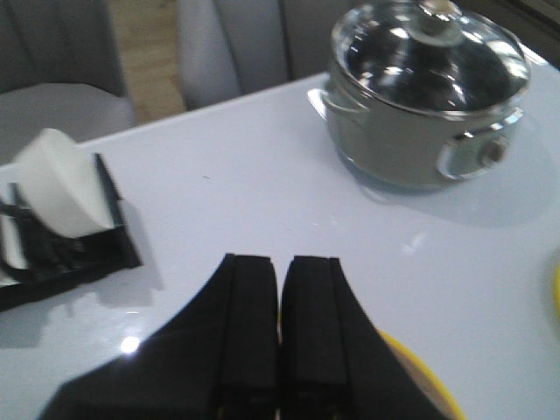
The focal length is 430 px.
**Question:** Which of the two, the spot at pixel [411, 145] or the spot at pixel [332, 332], is further from the camera?
(A) the spot at pixel [411, 145] (B) the spot at pixel [332, 332]
**Answer:** A

**Question:** Tell me the distance from the viewpoint to the spot at pixel [38, 191].
(A) 41 cm (B) 29 cm
**Answer:** A

**Question:** From where this photo was taken, how far away is the spot at pixel [87, 218]?
(A) 25 cm (B) 43 cm
**Answer:** B

**Question:** what is distance of the spot at pixel [128, 376] to the camera
(A) 2 cm (B) 7 cm (C) 12 cm (D) 4 cm
**Answer:** B

**Question:** Need depth of the spot at pixel [90, 211] from the camera.
(A) 87 cm (B) 43 cm (C) 21 cm (D) 11 cm
**Answer:** B

**Question:** How far off is the spot at pixel [12, 57] from whoever took this picture?
(A) 212 cm (B) 398 cm (C) 112 cm (D) 751 cm
**Answer:** C

